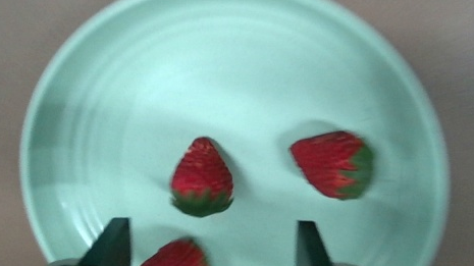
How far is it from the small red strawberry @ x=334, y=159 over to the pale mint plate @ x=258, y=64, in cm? 5.7 centimeters
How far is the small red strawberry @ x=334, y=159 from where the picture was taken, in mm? 182 millimeters
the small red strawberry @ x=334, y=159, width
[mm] 33 millimeters
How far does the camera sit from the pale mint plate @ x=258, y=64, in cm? 19.0 centimeters
